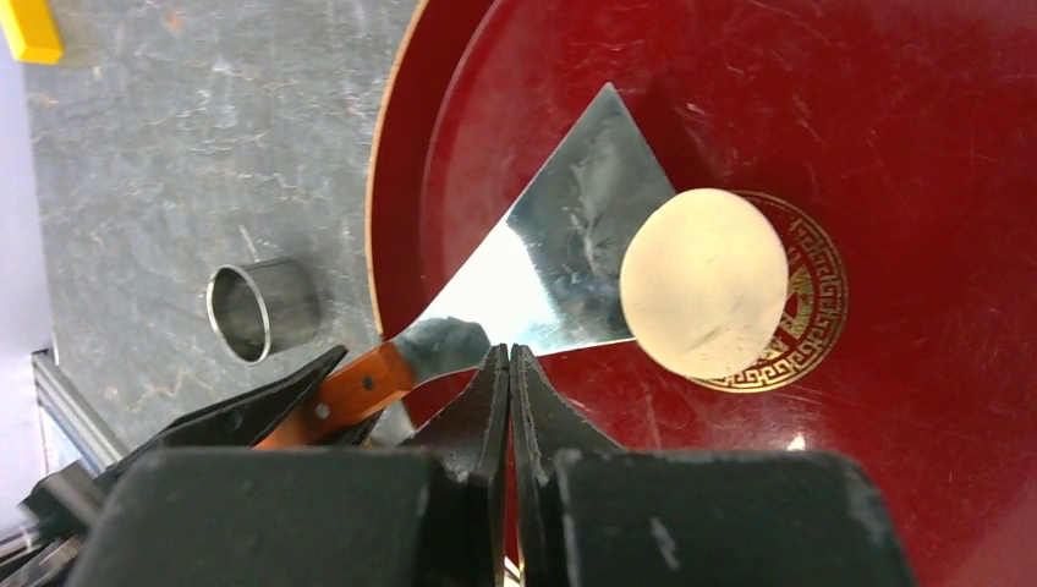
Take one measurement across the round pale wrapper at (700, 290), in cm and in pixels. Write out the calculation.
True span ≈ 5.3 cm
Opposite edges: (652, 356), (759, 212)
Span in pixels = √((759 − 652)² + (356 − 212)²) = 179 px
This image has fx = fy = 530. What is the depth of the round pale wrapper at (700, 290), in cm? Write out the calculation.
Depth = focal length × true span / span in pixels = 530 × 5.3 / 179 = 15.7 cm
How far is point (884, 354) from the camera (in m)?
0.159
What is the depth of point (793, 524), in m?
0.031
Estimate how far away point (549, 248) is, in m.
0.193
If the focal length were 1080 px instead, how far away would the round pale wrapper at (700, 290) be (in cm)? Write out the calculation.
Depth = focal length × true span / span in pixels = 1080 × 5.3 / 179 = 32.0 cm
